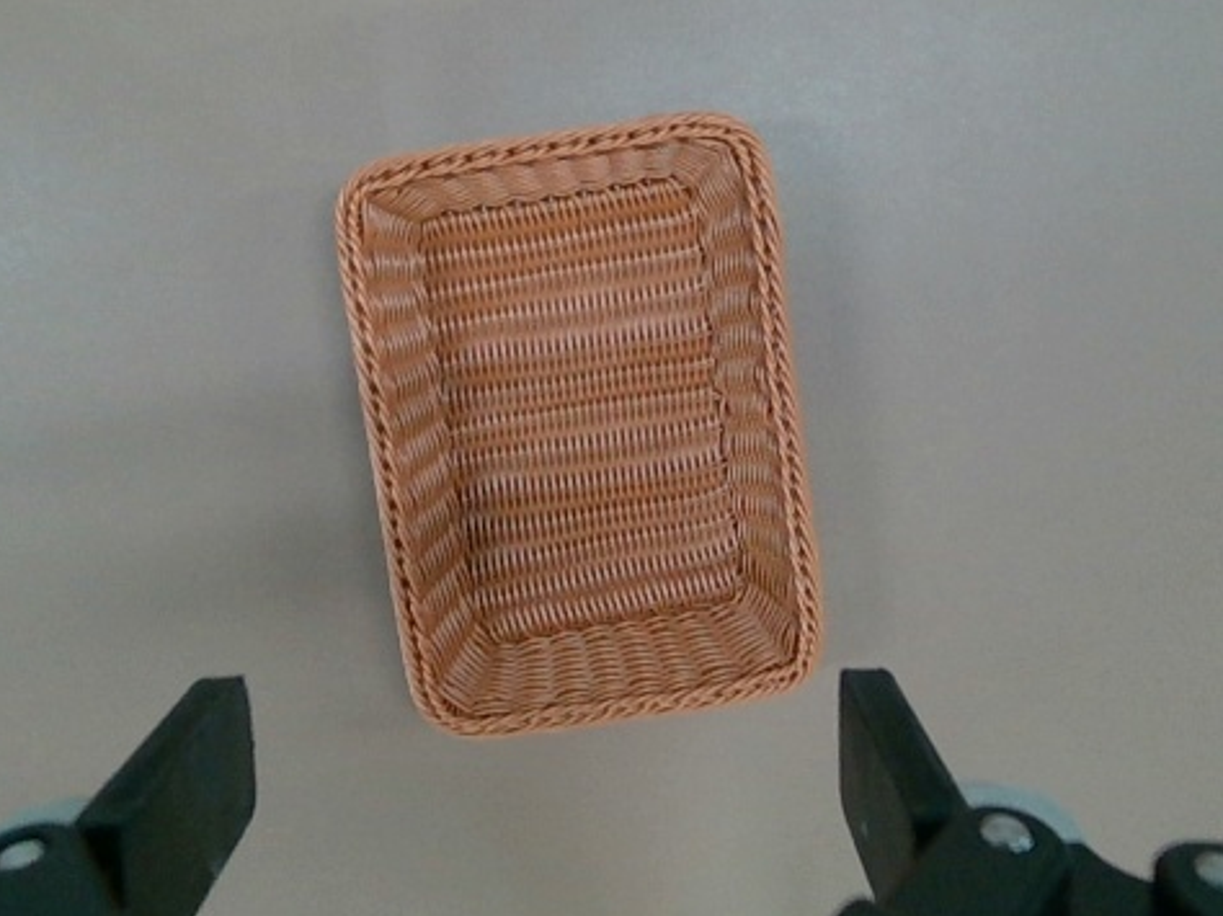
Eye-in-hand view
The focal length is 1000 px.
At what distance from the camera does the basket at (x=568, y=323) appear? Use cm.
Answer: 61.5 cm
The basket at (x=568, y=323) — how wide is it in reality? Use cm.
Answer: 24.5 cm
